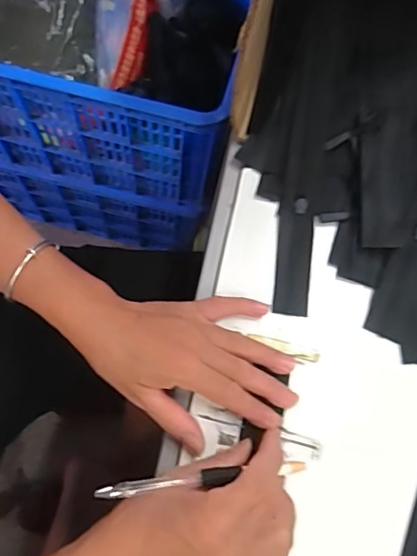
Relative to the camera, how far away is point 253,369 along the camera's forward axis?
1.315 feet

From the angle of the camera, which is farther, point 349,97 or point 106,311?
point 349,97

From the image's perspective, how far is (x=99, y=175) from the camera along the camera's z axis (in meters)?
0.897

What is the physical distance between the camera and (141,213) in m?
1.016

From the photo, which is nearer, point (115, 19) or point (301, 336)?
point (301, 336)

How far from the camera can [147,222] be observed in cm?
103.2

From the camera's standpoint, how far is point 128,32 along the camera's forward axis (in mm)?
855

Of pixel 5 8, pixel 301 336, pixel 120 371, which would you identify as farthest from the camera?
pixel 5 8

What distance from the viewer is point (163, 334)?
39.1 cm

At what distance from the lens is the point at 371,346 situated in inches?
16.83

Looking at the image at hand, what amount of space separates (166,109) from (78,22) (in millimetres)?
278

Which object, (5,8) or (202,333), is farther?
(5,8)

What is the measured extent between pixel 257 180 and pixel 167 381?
20.0 centimetres

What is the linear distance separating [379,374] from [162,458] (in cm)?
18.6

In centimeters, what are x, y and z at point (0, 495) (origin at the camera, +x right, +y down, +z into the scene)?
(-41.5, 42.9, 100.3)

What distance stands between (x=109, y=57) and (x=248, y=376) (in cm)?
64.6

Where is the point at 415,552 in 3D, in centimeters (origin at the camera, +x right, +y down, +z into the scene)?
(15.1, 20.1, 39.4)

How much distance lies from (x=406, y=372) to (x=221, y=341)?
154mm

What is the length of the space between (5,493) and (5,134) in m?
0.697

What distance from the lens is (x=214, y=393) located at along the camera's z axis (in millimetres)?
386

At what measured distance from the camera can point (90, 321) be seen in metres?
0.394

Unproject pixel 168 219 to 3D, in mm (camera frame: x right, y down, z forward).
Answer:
(-83, -122, 1016)

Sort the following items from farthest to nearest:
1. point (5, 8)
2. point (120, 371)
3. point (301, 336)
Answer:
1. point (5, 8)
2. point (301, 336)
3. point (120, 371)
